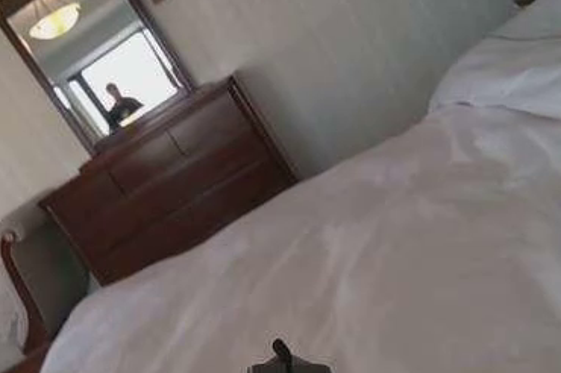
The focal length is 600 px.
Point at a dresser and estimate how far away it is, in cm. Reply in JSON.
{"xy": [197, 164], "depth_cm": 283.6}
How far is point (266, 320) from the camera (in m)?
0.81
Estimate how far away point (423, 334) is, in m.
0.58
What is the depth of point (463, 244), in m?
0.68
